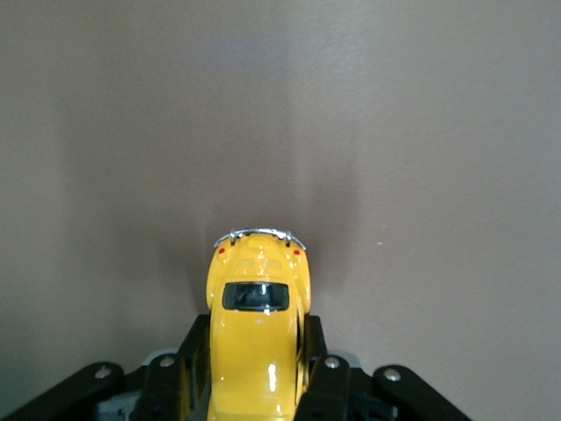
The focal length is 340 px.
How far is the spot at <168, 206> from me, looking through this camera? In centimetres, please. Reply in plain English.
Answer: Depth: 16.5 cm.
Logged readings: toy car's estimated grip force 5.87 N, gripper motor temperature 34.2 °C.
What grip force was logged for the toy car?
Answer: The logged grip force for the toy car is 5.87 N.
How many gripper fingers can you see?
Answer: Two
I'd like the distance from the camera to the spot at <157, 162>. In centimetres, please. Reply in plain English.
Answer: Estimated at 16.2 cm.
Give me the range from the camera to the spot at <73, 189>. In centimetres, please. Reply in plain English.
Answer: The camera is 16.4 cm from the spot at <73, 189>.
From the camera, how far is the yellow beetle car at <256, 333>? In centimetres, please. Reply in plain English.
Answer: About 13.6 cm from the camera.
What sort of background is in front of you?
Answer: A plain, smooth greyish surface
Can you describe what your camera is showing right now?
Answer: A shiny toy car, yellow with a dark window and a silver bumper, sits between the two black fingers of my gripper at the bottom of the view. Behind it is a plain greyish surface with soft shadows on it, and nothing else is in sight.
